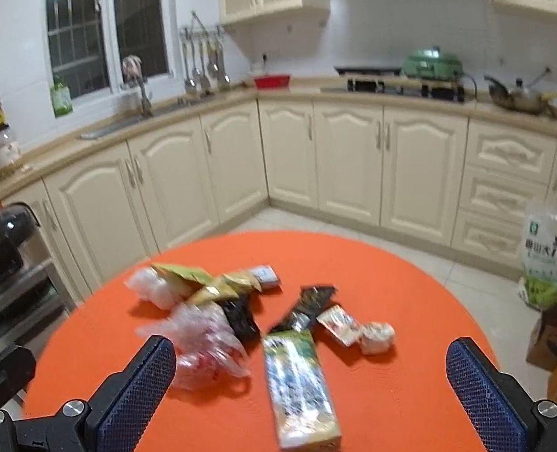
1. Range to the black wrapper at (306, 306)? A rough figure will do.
The camera is 35 centimeters from the black wrapper at (306, 306).
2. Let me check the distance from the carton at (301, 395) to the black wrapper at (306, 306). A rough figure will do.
I'd say 13 centimeters.
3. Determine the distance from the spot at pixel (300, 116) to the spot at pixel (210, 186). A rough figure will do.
~59 centimeters
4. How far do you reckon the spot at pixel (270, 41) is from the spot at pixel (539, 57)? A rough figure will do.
174 centimeters
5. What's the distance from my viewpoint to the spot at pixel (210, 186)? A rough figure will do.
Around 167 centimeters.
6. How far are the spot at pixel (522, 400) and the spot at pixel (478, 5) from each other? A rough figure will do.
Estimated: 186 centimeters.
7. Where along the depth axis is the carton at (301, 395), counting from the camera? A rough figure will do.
Approximately 23 centimeters.
